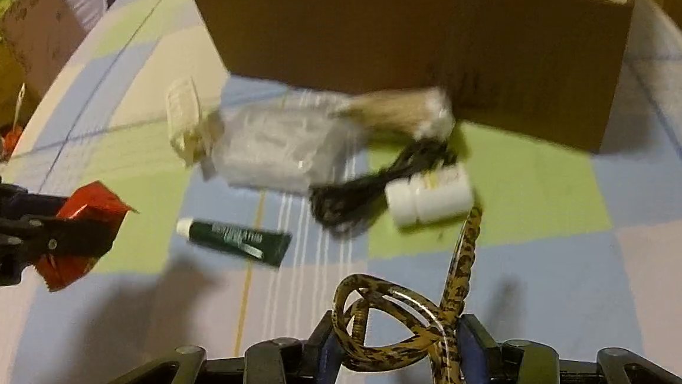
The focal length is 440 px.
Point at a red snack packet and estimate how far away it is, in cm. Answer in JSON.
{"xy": [94, 202], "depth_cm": 19.1}
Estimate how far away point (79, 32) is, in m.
1.11
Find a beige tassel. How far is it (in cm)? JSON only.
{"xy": [402, 110], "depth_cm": 28.3}
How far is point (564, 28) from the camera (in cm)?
21.1
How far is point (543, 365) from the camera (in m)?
0.08
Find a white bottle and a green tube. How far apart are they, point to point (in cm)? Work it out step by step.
White bottle: at (431, 196), depth ≈ 24.8 cm
Green tube: at (236, 243), depth ≈ 26.6 cm
Difference in the image plane ≈ 12.4 cm
Depth difference = 26.6 - 24.8 = 1.8 cm
Distance = √(difference in the image plane² + depth difference²) = √(12.4² + 1.8²) = 12.5 cm
